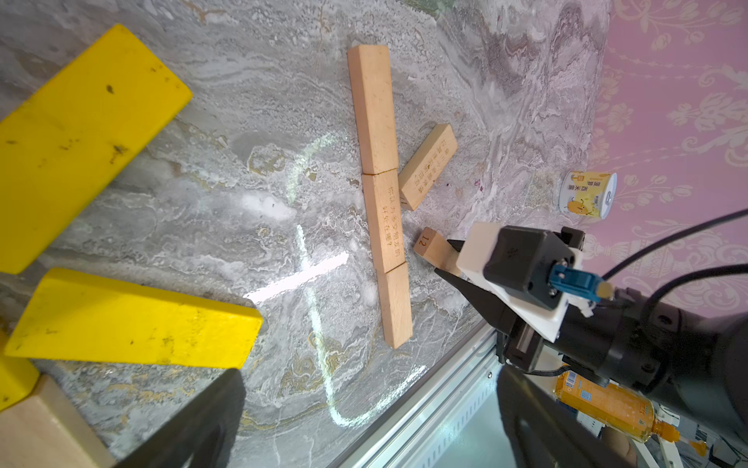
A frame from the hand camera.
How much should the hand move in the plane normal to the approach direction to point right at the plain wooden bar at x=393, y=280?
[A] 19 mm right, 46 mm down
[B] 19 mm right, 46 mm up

[A]

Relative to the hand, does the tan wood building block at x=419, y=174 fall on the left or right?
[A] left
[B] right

[B]

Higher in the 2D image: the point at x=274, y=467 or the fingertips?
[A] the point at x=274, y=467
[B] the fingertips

[B]

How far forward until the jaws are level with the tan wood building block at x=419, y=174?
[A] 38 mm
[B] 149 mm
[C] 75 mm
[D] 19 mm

[B]

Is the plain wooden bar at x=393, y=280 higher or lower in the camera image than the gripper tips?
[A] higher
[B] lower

[A]

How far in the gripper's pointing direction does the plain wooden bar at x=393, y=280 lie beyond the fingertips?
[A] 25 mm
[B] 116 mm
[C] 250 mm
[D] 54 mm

[B]

